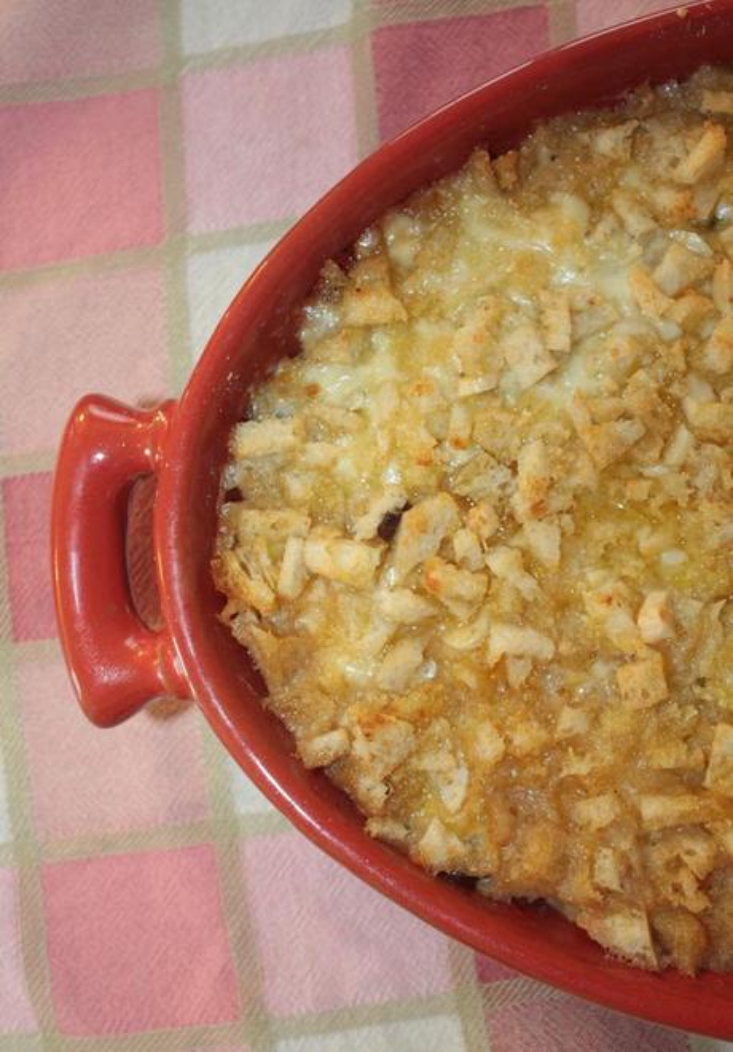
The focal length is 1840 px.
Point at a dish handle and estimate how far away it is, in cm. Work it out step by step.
Pixel: (99, 558)
Edges: (99, 396), (112, 724)
Apparent size = √((112 - 99)² + (724 - 396)²) = 328 px
Actual size ≈ 9.3 cm
Depth = focal length × actual size / apparent size = 1840 × 9.3 / 328 = 52.2 cm
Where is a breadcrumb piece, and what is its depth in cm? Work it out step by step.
Pixel: (423, 533)
Edges: (395, 574), (448, 496)
Apparent size = √((448 - 395)² + (574 - 496)²) = 94 px
Actual size ≈ 2.5 cm
Depth = focal length × actual size / apparent size = 1840 × 2.5 / 94 = 48.9 cm
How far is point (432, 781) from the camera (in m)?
0.500
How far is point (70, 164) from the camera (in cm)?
60.8
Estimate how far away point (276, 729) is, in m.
0.503
